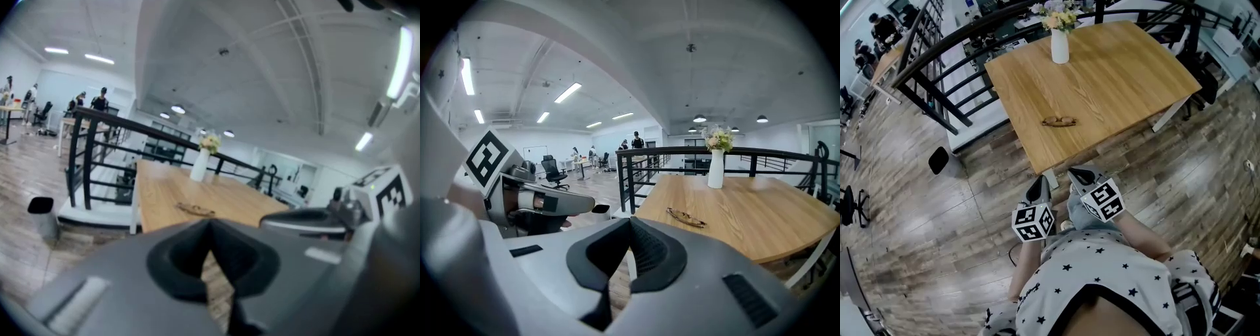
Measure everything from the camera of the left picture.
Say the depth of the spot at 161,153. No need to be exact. Roughly 22 ft
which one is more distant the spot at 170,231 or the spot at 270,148 The spot at 270,148
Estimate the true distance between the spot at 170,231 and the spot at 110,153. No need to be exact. Roughly 11 ft
